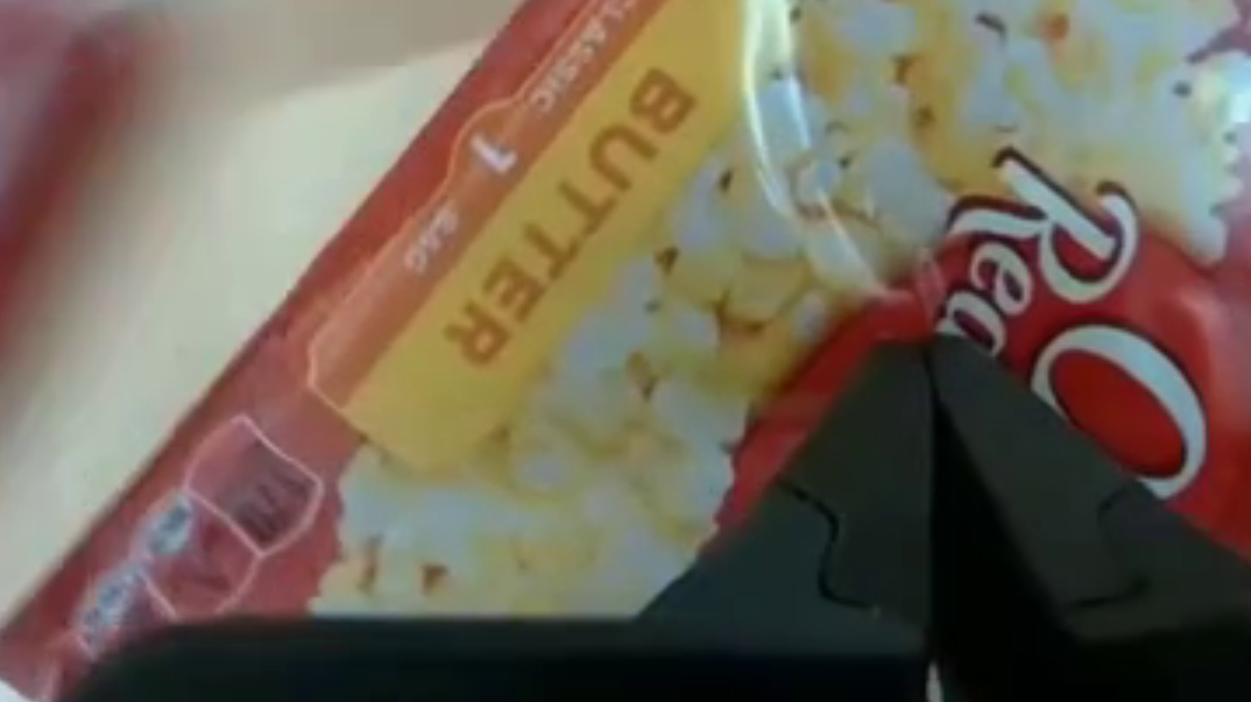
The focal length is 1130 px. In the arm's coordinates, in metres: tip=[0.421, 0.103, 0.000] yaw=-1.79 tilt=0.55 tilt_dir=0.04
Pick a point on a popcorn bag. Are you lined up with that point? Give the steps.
Popcorn bag: pixel (1001, 228)
Spot straight below the gripper: (907, 389)
Error right in the image: about 0.009 m
Error up in the image: about 0.014 m
Image right, in the arm's axes = (cos(yaw), sin(yaw)) = (cos(-1.79), sin(-1.79)) = (-0.217, -0.976)
Image up, in the arm's axes = (-sin(yaw), cos(yaw)) = (0.976, -0.217)
Move = error right * image right + error up * image up = 0.009 * (-0.217, -0.976) + 0.014 * (0.976, -0.217) = (0.012, -0.012) m
Goal = tip + move = (0.421, 0.103) + (0.012, -0.012) = (0.433, 0.091) m
Distance to move = sqrt(0.012^2 + (-0.012)^2) = 0.017 m
Lined up (within 0.02 m)? 0.017 < 0.02, so yes
